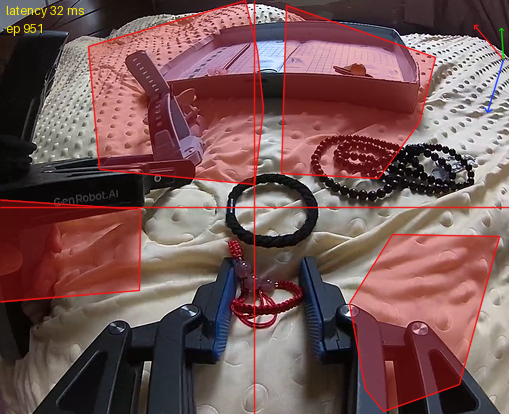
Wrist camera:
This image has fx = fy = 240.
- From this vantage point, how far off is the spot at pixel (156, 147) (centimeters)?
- 16.6 cm, roughly.
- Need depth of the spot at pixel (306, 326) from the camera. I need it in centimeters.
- Maybe 8.5 cm.
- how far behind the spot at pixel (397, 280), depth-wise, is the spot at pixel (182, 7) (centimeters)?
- Approximately 97.7 cm.
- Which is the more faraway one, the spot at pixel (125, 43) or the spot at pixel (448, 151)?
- The spot at pixel (125, 43), I'd say.
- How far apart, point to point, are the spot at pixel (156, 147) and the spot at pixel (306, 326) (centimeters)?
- approx 15.3 cm
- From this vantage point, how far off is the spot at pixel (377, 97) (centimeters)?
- The camera is 19.0 cm from the spot at pixel (377, 97).
